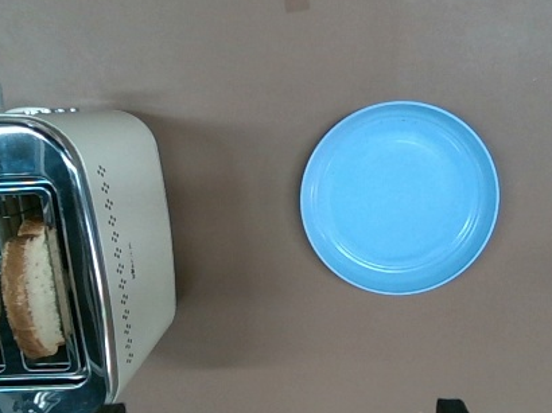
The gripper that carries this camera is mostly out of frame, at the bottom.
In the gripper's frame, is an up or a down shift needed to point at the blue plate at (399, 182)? Up.
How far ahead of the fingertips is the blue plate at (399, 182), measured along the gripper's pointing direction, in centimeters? 37.7cm.
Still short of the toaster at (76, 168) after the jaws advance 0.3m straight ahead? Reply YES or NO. NO.
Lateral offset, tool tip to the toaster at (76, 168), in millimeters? Left 162mm.
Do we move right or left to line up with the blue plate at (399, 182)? Right.
